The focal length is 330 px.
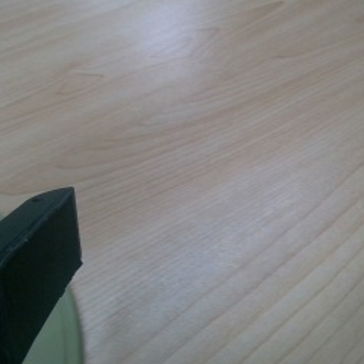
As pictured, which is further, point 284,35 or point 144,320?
point 284,35

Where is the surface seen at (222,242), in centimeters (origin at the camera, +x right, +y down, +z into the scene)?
(2.0, 3.0, 16.3)

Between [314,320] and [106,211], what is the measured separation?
11.1 centimetres

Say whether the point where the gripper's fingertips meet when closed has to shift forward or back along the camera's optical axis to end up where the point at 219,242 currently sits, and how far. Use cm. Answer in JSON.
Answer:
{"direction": "forward", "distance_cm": 5.0}

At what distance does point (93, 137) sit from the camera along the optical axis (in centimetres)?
19.4

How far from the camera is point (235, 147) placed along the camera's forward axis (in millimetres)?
194

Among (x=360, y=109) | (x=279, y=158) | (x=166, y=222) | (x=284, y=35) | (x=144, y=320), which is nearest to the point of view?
(x=144, y=320)

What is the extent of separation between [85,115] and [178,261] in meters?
0.11

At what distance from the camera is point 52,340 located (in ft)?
0.44

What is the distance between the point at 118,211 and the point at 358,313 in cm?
12.4

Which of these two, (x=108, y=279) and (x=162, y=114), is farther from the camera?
(x=162, y=114)

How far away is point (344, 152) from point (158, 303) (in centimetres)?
14.0

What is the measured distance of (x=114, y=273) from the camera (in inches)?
6.03

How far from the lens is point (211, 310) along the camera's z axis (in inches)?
5.76

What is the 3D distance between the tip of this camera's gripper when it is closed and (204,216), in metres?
0.06

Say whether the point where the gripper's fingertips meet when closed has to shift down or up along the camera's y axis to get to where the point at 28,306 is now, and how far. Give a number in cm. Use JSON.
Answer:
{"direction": "down", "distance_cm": 1.8}

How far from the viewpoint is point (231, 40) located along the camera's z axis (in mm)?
246

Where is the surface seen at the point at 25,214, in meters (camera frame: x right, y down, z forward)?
(-0.036, 0.008, 0.077)

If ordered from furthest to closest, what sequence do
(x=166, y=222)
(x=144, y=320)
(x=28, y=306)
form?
(x=166, y=222), (x=144, y=320), (x=28, y=306)

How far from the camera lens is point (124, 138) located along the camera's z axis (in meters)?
0.19

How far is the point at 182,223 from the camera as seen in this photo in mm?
168

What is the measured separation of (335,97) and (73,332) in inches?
8.20

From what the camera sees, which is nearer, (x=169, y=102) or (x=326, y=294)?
(x=326, y=294)

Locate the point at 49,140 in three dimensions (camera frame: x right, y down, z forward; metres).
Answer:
(-0.076, -0.024, 0.191)

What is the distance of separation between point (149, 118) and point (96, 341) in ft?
0.41

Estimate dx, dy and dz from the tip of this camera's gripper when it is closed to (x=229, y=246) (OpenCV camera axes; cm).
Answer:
(1.1, 2.4, 4.9)

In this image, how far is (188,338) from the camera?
5.52 inches
